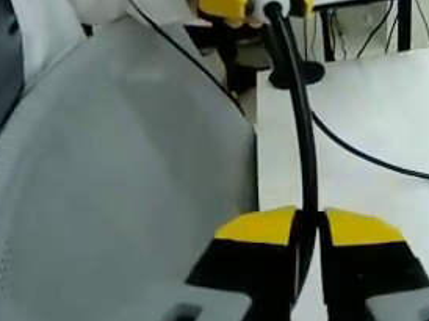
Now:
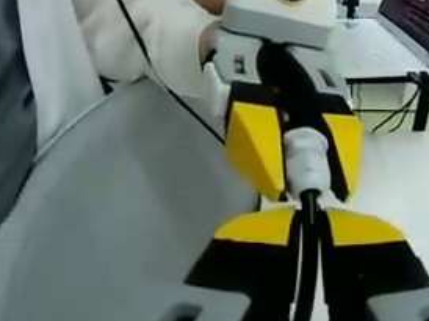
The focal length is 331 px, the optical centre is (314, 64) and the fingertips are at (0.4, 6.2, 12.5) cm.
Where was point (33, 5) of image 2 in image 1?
out of view
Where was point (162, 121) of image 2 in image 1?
[144, 56]
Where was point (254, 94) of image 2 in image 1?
out of view
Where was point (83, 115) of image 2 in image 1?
[67, 51]
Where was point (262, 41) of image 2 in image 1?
out of view
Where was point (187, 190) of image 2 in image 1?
[175, 123]
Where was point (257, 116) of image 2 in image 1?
out of view
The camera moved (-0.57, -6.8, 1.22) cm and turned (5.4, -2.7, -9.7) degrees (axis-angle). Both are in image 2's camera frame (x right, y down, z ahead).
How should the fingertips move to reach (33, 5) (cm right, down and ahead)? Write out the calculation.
Match in image 1: out of view, so can't triangulate
Depth by eye ≈ 19.1 cm
Right of the camera ≈ -22.5 cm
Down from the camera ≈ -4.7 cm
From the fingertips = (right, down, depth) − fingertips = (-22.5, -4.7, 19.1) − (0.4, 6.2, 12.5) = (-22.9, -10.9, 6.6) cm
Between the fingers? no
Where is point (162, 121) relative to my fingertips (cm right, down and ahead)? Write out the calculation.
Match in image 1: (144, 56)
Lens distortion: too large to triangulate
Depth by eye ≈ 32.9 cm
Right of the camera ≈ -16.6 cm
Down from the camera ≈ 6.2 cm
From the fingertips = (right, down, depth) − fingertips = (-16.6, 6.2, 32.9) − (0.4, 6.2, 12.5) = (-17.0, 0.0, 20.4) cm
Between the fingers? no
